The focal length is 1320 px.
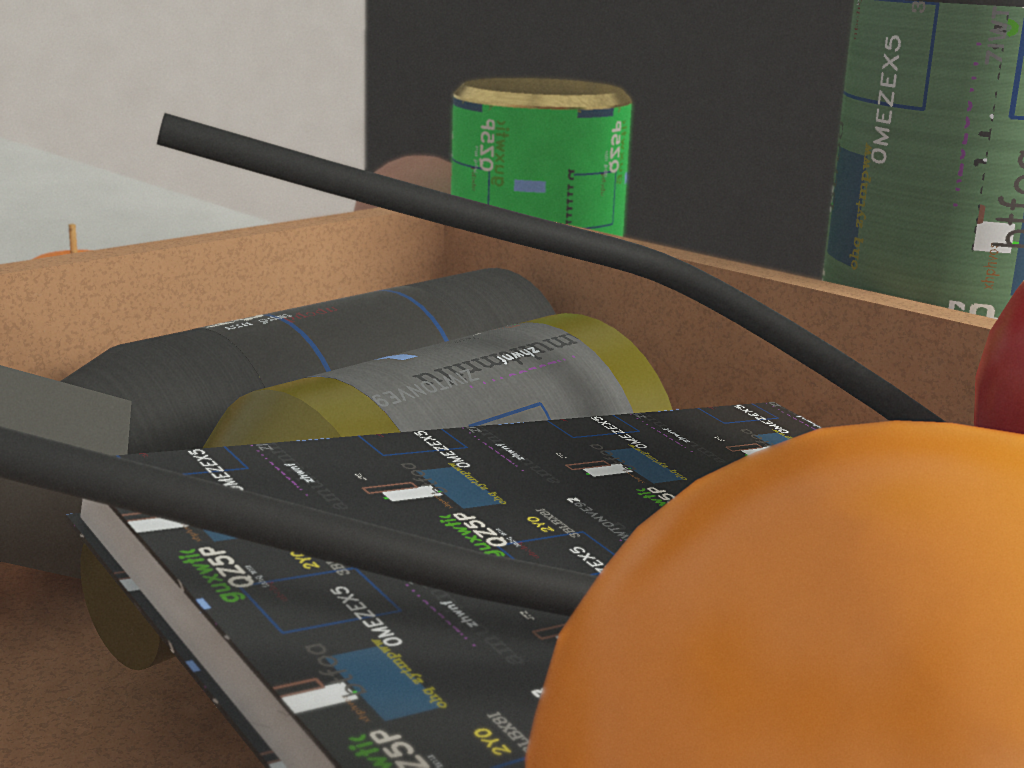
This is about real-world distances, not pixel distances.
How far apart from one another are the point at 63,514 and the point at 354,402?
6.4 cm

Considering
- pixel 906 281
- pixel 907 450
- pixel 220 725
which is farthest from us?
pixel 906 281

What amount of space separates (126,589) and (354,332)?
0.554ft

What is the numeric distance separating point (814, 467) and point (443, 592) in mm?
107

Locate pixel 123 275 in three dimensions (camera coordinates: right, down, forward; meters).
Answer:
(-0.114, -0.032, 0.387)

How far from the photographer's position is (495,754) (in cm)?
17.6

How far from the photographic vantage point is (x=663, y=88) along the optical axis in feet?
8.790

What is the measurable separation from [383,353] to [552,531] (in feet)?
0.467

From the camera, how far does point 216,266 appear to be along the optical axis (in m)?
0.410

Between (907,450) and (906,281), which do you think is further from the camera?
(906,281)

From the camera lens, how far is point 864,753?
9.6 centimetres

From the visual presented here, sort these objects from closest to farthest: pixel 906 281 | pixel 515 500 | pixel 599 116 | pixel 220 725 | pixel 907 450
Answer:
pixel 907 450 → pixel 515 500 → pixel 220 725 → pixel 906 281 → pixel 599 116

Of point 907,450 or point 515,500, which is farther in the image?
point 515,500

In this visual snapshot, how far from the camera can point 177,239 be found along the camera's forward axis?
408mm

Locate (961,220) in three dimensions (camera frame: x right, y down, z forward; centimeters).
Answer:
(12.2, -4.4, 35.8)

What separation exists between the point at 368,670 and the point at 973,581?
0.349 feet

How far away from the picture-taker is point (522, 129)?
515mm

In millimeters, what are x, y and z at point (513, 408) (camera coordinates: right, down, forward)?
(0, 6, 308)

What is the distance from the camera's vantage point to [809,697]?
0.100m

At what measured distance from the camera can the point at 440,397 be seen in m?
0.299

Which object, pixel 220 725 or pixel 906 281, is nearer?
pixel 220 725

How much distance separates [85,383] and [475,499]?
0.130 m

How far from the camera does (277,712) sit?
0.597ft
